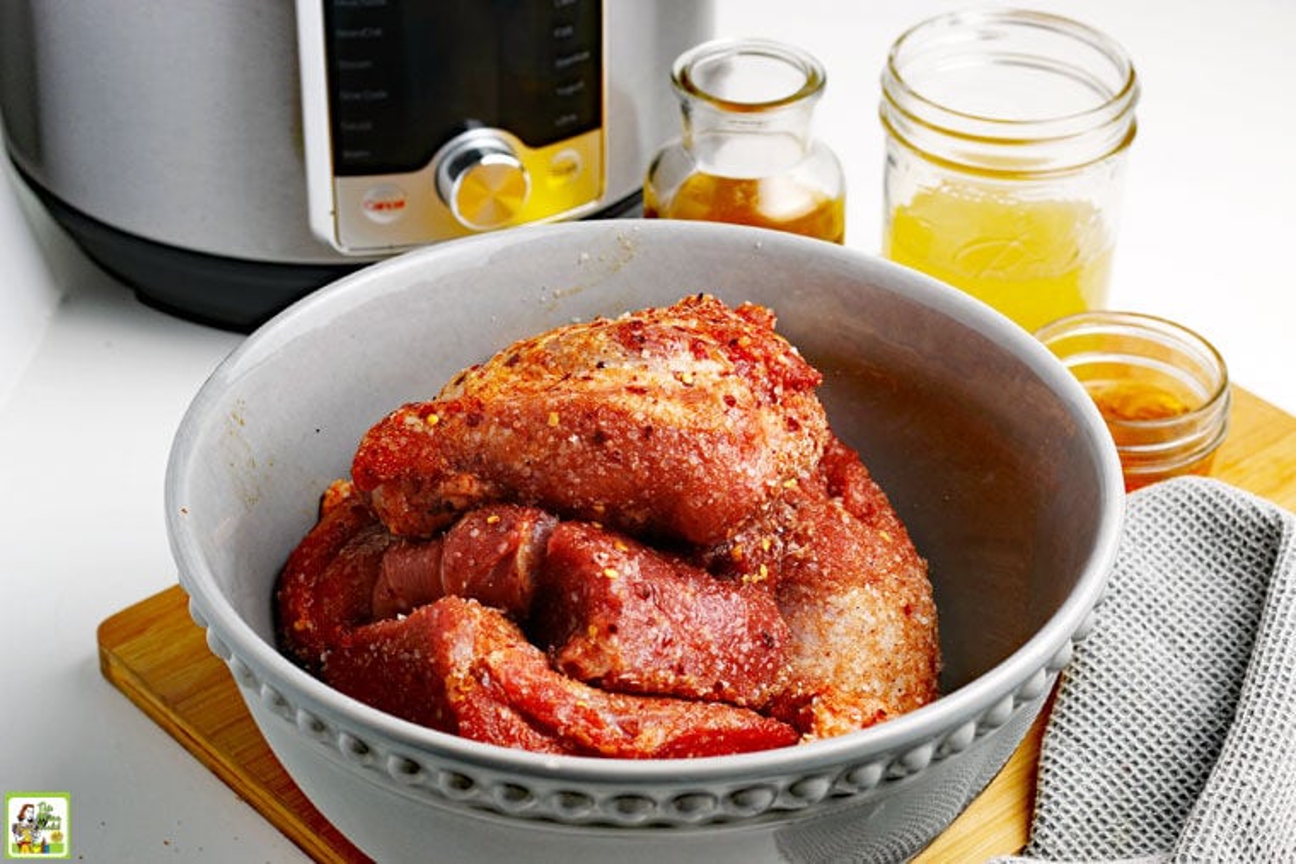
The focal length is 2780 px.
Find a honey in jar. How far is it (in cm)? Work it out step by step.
Pixel: (749, 144)
Edge pixels: (710, 43), (783, 230)
Span in the image = sqrt((783 - 710)^2 + (230 - 43)^2) = 201 px
Actual span ≈ 7.7 cm
Depth = focal length * actual span / span in the image = 2780 * 7.7 / 201 = 106.5 cm
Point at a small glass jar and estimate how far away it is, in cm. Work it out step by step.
Pixel: (1006, 157)
Edge pixels: (989, 11), (1027, 328)
Span in the image = sqrt((1027 - 989)^2 + (328 - 11)^2) = 319 px
Actual span ≈ 12.4 cm
Depth = focal length * actual span / span in the image = 2780 * 12.4 / 319 = 108.1 cm
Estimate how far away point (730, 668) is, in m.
0.816
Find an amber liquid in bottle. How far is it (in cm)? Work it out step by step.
Pixel: (754, 205)
Edge pixels: (643, 195), (844, 215)
Span in the image = sqrt((844 - 643)^2 + (215 - 195)^2) = 202 px
Actual span ≈ 7.7 cm
Depth = focal length * actual span / span in the image = 2780 * 7.7 / 202 = 106.0 cm
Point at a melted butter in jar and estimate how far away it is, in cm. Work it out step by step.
Pixel: (1148, 389)
Edge pixels: (1080, 314), (1211, 462)
Span in the image = sqrt((1211 - 1080)^2 + (462 - 314)^2) = 198 px
Actual span ≈ 7.3 cm
Depth = focal length * actual span / span in the image = 2780 * 7.3 / 198 = 102.5 cm
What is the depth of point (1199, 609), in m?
0.937
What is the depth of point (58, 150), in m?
1.045
